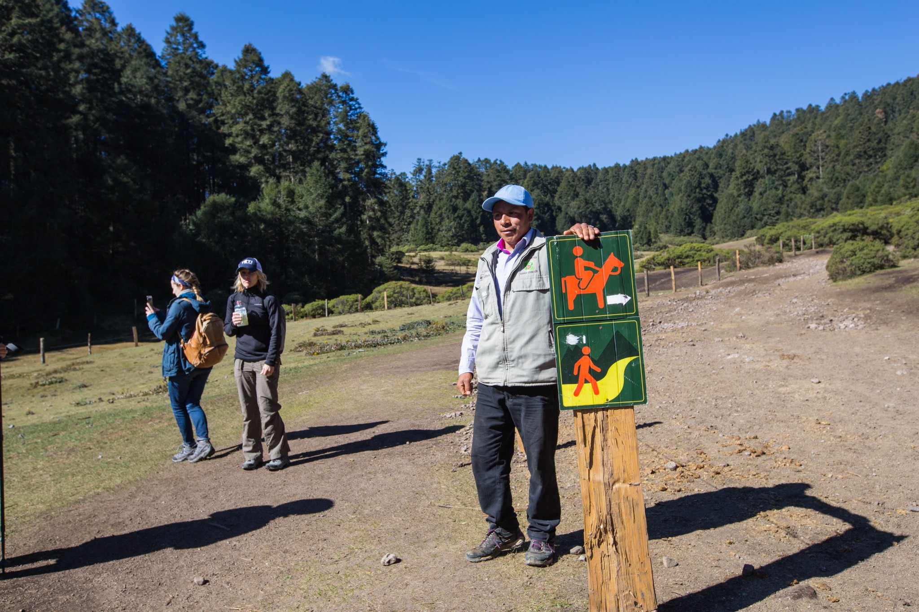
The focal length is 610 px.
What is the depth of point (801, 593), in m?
3.021
